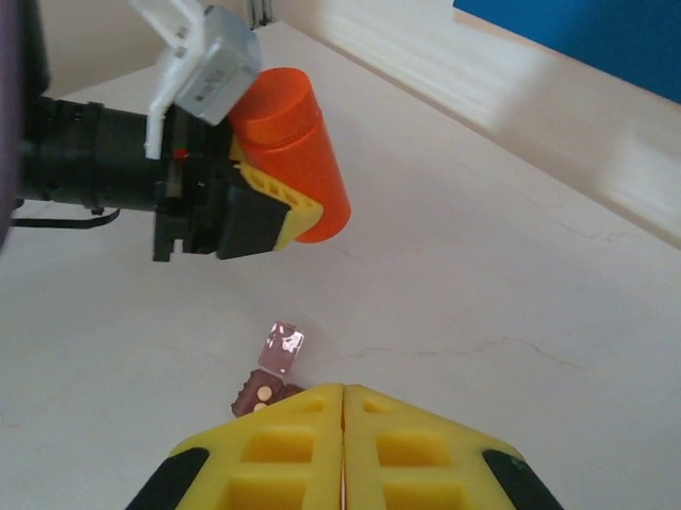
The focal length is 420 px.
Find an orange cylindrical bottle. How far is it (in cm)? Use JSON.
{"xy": [293, 149], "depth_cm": 23.0}
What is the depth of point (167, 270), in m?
0.41
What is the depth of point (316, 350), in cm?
36.7
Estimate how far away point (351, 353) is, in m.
0.37
